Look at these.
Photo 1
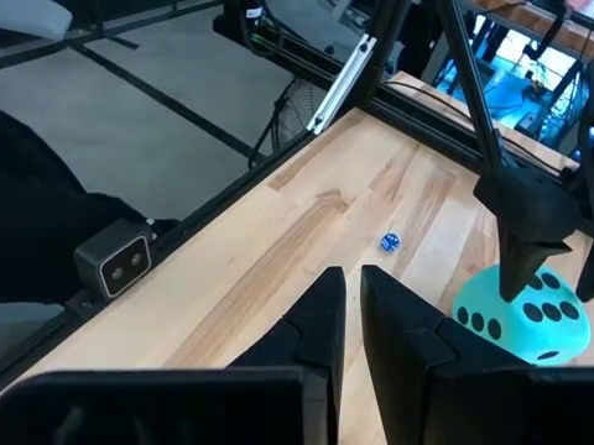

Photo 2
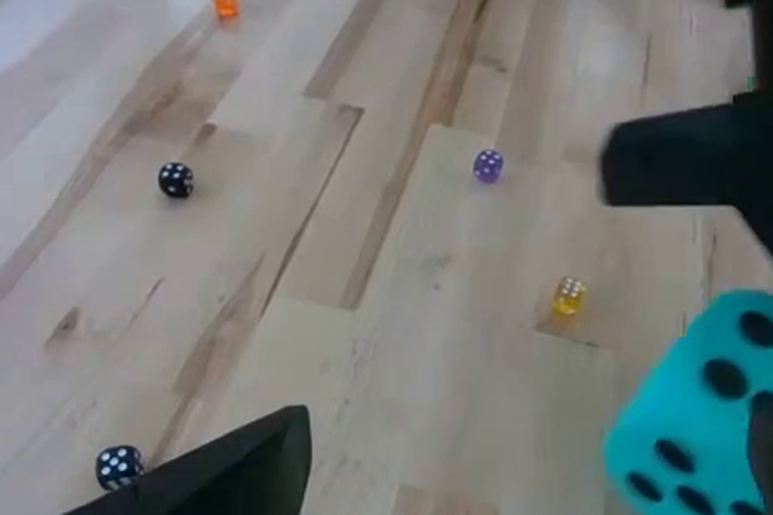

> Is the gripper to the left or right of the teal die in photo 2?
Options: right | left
left
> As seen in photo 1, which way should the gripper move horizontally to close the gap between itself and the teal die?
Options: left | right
right
